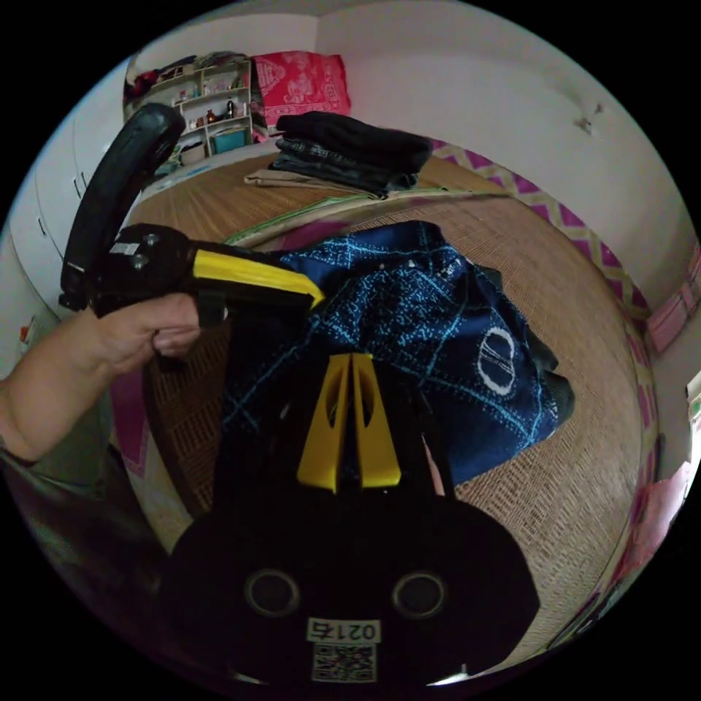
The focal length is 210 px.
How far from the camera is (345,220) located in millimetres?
335

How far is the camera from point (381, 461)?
64 mm

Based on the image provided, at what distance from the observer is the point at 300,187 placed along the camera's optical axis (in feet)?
1.367

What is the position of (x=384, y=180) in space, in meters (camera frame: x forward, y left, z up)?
(0.363, -0.084, 0.396)

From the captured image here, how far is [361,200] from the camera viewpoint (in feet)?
1.252

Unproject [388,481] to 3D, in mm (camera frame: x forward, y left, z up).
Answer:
(59, -14, -41)

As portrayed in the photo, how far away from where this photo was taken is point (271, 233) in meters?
0.302

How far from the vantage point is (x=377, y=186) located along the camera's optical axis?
15.10 inches

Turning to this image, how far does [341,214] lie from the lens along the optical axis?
1.135 ft

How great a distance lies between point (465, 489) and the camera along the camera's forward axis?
0.152m

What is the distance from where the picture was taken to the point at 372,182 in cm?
38.1
